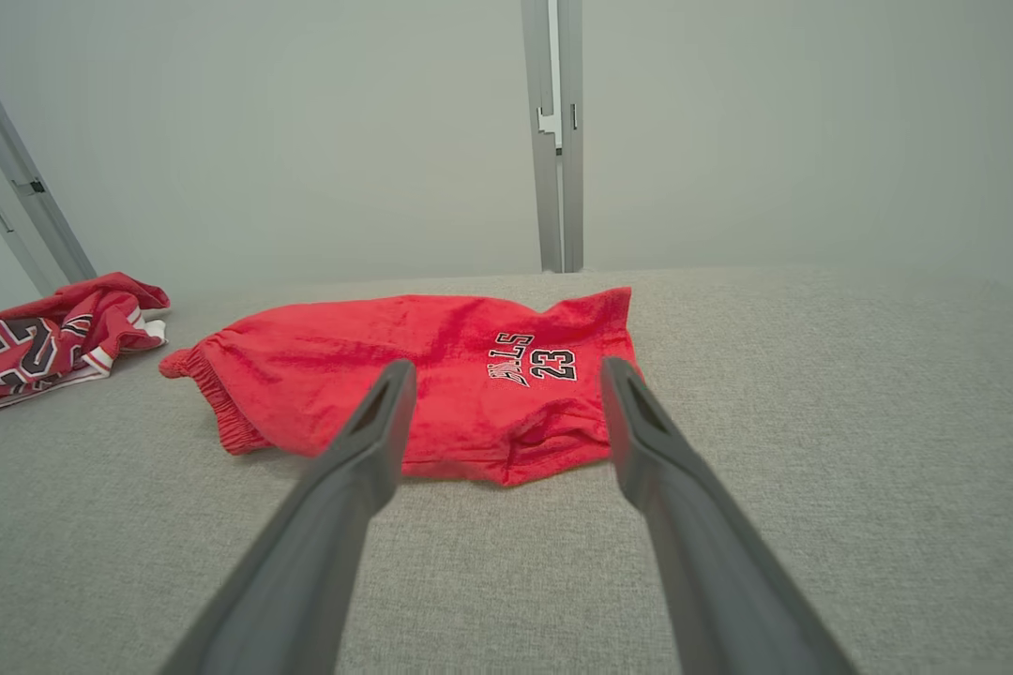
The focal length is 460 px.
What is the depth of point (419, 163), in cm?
77.0
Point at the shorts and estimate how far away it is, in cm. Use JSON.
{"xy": [455, 338], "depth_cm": 34.2}
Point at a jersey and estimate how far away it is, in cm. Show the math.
Pixel: (23, 348)
Edge pixels: (24, 304), (55, 388)
Size in pixels = √((55 − 24)² + (388 − 304)²) = 90 px
Real size ≈ 8.6 cm
Distance from the camera = focal length × real size / size in pixels = 460 × 8.6 / 90 = 44.0 cm
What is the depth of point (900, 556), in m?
0.21
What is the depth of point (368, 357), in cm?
31.0
